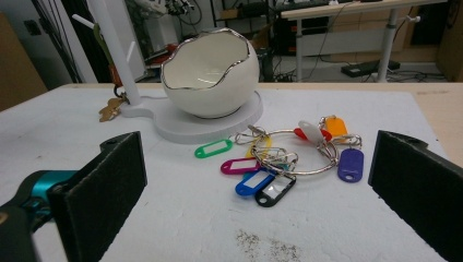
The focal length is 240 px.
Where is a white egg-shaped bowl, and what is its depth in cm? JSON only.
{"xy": [210, 70], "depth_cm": 37.3}
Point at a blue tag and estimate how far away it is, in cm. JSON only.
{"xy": [349, 166], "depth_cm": 22.7}
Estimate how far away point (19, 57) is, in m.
1.57
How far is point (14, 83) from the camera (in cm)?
156.1
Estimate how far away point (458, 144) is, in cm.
25.6
